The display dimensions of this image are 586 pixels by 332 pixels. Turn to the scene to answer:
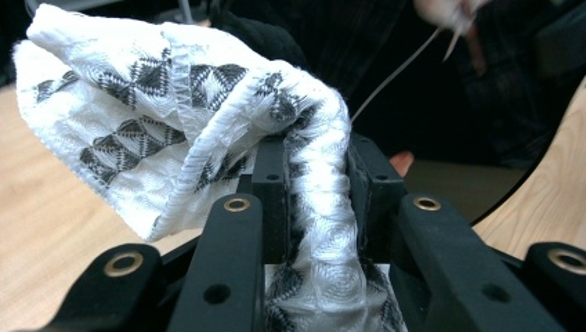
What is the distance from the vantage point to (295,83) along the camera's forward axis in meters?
0.096

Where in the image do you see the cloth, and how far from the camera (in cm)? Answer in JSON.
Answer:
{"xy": [178, 118], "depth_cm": 9.5}

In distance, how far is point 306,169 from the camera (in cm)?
9.5

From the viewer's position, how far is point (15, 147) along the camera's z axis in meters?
0.280

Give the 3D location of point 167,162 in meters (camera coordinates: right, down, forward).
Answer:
(-0.044, -0.001, 0.105)

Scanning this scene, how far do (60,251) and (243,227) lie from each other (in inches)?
8.53

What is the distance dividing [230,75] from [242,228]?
52 millimetres

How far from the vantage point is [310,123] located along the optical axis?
10.0cm

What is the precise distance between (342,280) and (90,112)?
0.090 meters

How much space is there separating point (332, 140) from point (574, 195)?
10.47 inches

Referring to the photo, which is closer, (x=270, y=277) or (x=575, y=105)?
(x=270, y=277)

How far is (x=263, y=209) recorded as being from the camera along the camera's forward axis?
7.9 cm

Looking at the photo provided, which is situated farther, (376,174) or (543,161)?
(543,161)

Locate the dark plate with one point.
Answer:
[441,104]

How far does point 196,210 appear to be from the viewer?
109mm

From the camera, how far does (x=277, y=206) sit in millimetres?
79

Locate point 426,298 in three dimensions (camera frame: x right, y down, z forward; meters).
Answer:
(0.030, 0.030, 0.067)

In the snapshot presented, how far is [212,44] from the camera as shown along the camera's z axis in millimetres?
98

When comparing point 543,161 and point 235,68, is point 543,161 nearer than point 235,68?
No
